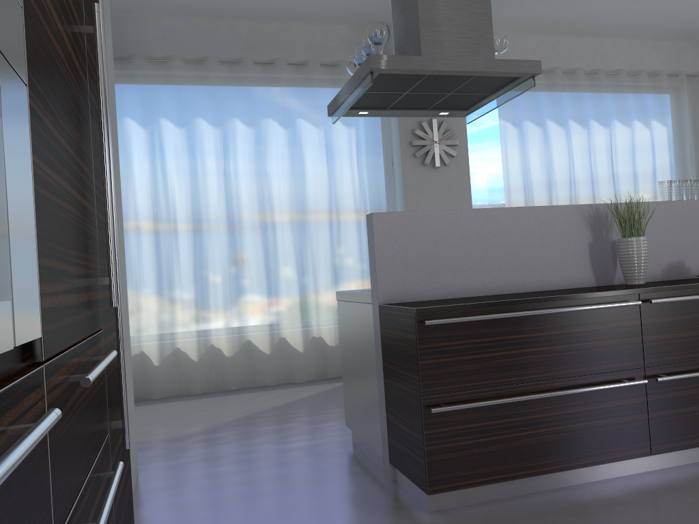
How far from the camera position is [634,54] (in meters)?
7.06

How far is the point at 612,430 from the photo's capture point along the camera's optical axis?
270cm

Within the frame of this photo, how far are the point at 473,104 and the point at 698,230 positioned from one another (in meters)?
1.52

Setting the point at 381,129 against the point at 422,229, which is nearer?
the point at 422,229

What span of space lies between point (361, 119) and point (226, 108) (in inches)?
52.3

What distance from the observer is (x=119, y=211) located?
3235 mm

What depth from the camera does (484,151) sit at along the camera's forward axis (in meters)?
6.63

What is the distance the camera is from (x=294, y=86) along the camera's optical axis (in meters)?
5.90

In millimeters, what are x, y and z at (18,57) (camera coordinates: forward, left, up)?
(955, 523, 322)

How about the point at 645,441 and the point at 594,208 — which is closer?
the point at 645,441

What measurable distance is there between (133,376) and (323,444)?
250 cm

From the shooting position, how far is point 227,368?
18.3ft

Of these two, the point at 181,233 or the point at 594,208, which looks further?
the point at 181,233

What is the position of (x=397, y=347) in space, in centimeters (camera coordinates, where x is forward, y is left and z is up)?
(270, -21, -38)

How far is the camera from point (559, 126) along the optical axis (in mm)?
6637

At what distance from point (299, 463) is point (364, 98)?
83.3 inches

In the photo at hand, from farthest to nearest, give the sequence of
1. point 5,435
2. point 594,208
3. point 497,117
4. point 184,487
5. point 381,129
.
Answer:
point 497,117, point 381,129, point 594,208, point 184,487, point 5,435

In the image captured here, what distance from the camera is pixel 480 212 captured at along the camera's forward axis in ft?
10.1

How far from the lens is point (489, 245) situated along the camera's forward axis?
310 centimetres

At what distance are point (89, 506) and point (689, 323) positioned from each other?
2.65m

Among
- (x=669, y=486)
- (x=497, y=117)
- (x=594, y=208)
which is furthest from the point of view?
(x=497, y=117)

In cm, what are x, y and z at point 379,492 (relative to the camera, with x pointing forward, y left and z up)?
(278, -14, -106)

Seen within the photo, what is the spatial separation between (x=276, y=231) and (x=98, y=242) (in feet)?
13.2
